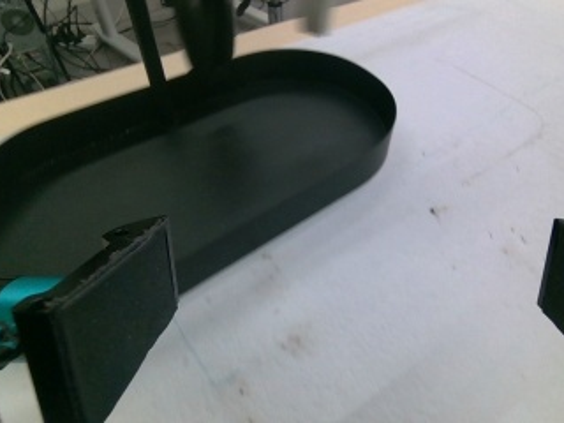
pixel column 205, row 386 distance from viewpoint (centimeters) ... 19
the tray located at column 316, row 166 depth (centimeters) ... 28
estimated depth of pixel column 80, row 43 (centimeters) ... 165
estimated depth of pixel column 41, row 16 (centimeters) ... 141
